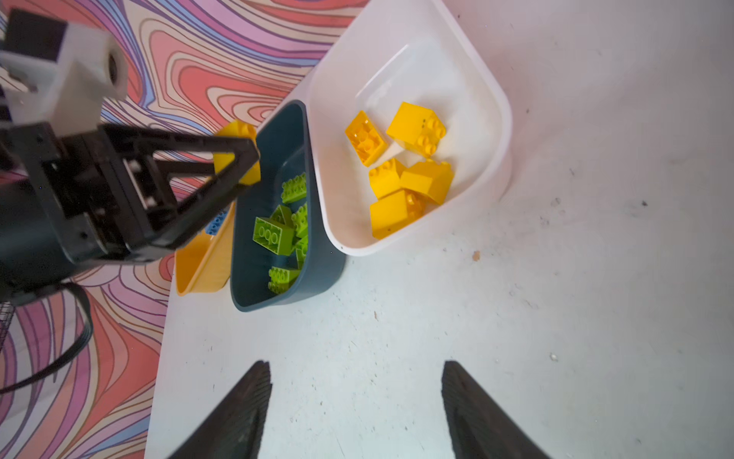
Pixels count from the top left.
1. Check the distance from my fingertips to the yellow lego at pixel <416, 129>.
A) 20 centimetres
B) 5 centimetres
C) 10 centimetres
A) 20 centimetres
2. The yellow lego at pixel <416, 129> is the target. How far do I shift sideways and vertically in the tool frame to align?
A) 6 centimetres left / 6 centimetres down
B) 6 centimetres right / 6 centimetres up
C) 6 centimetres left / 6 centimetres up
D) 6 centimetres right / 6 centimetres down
B) 6 centimetres right / 6 centimetres up
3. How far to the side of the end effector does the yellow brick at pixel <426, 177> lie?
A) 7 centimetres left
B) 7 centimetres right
B) 7 centimetres right
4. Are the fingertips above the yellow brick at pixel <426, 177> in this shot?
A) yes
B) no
B) no
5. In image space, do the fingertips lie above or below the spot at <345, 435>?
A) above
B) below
A) above
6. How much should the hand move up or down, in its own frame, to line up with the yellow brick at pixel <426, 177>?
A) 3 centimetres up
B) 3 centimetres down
A) 3 centimetres up
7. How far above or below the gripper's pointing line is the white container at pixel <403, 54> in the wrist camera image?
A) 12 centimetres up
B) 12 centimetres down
A) 12 centimetres up
